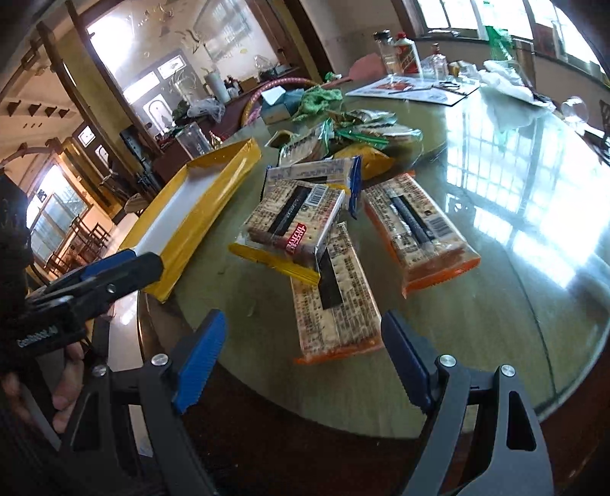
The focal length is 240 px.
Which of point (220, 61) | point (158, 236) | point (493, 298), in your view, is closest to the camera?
point (493, 298)

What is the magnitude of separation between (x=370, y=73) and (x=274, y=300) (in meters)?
0.85

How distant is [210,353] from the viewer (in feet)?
0.29

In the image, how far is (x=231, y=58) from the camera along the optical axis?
1.22 m

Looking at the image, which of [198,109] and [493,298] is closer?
[493,298]

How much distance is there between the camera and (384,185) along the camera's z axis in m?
0.21

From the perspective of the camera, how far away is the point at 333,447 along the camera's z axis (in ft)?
0.43

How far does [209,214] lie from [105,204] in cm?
512.2

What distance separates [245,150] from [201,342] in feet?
1.16

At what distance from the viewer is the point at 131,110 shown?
3.072 feet

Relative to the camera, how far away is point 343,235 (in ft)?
0.61

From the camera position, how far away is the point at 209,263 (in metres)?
0.32

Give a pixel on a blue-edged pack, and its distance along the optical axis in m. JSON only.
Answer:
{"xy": [317, 172], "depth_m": 0.235}

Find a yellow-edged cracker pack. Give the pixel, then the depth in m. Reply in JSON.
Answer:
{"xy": [294, 225], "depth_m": 0.177}

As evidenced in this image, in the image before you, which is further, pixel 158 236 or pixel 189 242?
pixel 158 236

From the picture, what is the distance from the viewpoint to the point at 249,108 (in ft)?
4.32

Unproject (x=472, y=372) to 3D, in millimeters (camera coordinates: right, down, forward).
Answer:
(63, 45, 61)

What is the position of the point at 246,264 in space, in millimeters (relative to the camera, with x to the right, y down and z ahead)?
(-71, 16, 291)

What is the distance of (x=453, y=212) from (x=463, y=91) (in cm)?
42.1
